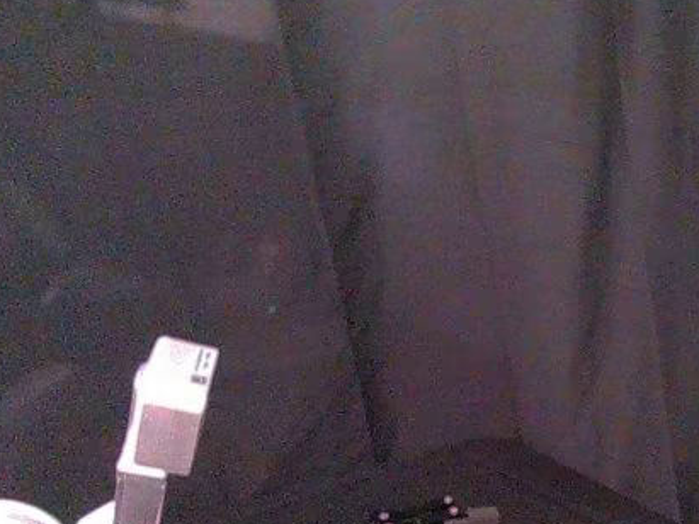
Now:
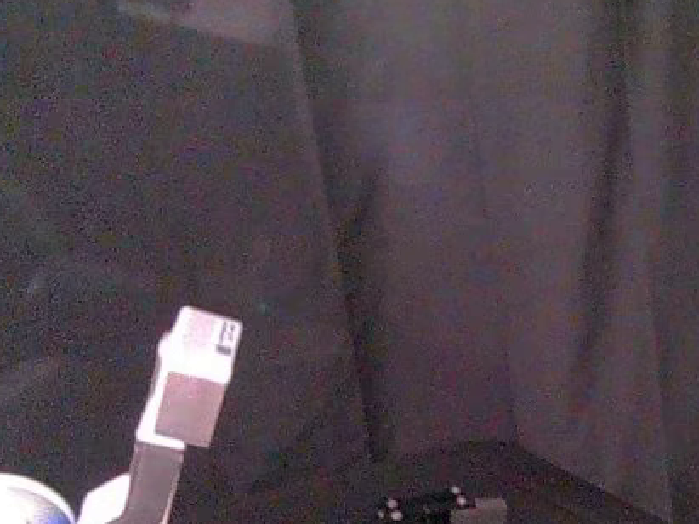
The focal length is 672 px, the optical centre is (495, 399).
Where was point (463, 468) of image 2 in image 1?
[465, 469]
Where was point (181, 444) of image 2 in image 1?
[161, 473]
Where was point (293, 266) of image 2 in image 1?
[288, 271]
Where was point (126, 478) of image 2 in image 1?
[112, 506]
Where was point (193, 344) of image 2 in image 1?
[167, 376]
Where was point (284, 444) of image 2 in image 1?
[287, 449]
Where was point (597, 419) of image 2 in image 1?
[600, 413]
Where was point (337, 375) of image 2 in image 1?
[337, 378]
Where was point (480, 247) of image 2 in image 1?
[476, 244]
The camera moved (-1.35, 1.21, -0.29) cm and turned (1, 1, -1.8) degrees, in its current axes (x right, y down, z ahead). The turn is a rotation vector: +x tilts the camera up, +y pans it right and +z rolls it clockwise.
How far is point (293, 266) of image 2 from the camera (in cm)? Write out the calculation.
Same point in image 1: (288, 271)
Lens distortion: small
Corrected for the turn = (288, 271) rotated by (-1, -1, 1.8) degrees = (280, 276)
Parallax in x = 280 - 293 = -13 px
Pixels from centre = 280 - 495 = -215 px
Depth = (focal length * move right - pixels from centre * move ahead) / parallax = (672 * (-1.35) - (-215) * (-0.29)) / (-13) = (-907.2 - 62.35) / (-13) = -969.55 / (-13) = 74.6 cm
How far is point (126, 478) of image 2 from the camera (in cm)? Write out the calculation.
Same point in image 1: (112, 506)
Lens distortion: small
Corrected for the turn = (112, 506) rotated by (-1, -1, 1.8) degrees = (92, 507)
Parallax in x = 92 - 126 = -34 px
Pixels from centre = 92 - 495 = -403 px
Depth = (focal length * move right - pixels from centre * move ahead) / parallax = (672 * (-1.35) - (-403) * (-0.29)) / (-34) = (-907.2 - 116.87) / (-34) = -1024.07 / (-34) = 30.1 cm
